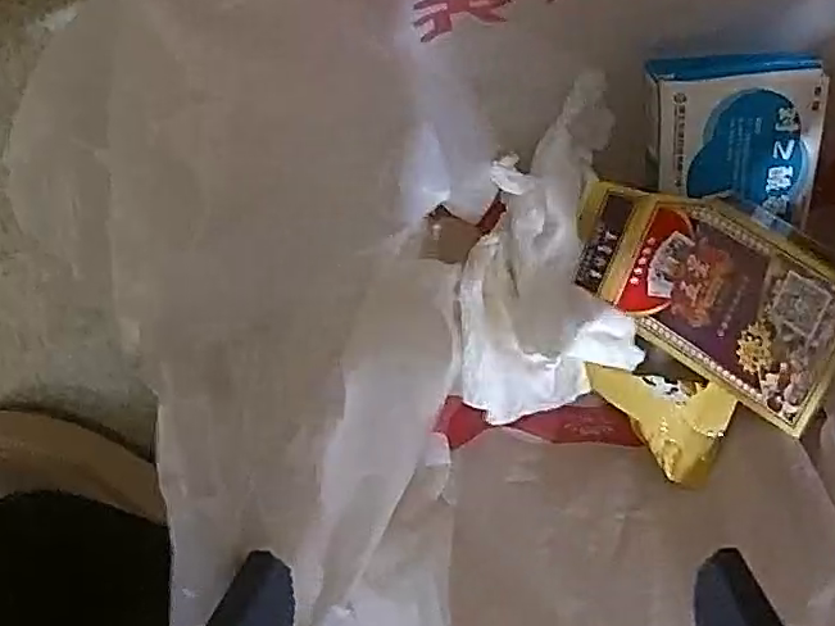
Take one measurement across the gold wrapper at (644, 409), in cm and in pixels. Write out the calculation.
Physical size ≈ 5.2 cm
Edge pixels: (588, 383), (720, 445)
Size in pixels = √((720 − 588)² + (445 − 383)²) = 146 px
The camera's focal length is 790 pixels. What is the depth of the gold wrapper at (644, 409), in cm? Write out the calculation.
Depth = focal length × physical size ÷ size in pixels = 790 × 5.2 ÷ 146 = 28.1 cm
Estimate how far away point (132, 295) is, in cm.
9.9
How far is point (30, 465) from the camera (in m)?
0.287
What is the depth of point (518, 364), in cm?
26.6
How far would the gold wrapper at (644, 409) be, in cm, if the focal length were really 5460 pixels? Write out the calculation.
Depth = focal length × physical size ÷ size in pixels = 5460 × 5.2 ÷ 146 = 194.5 cm
